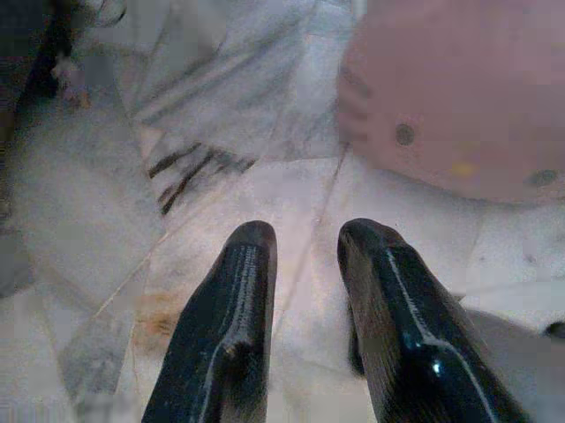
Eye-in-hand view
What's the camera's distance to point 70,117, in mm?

Close to 812 millimeters.

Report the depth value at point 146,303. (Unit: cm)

Its depth is about 68.3 centimeters.

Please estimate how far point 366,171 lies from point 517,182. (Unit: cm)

It comes to 24.1 centimeters.

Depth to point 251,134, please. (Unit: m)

Estimated at 0.701 meters.

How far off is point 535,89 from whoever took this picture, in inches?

Its depth is about 15.2 inches.

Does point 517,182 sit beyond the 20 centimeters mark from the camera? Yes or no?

Yes.

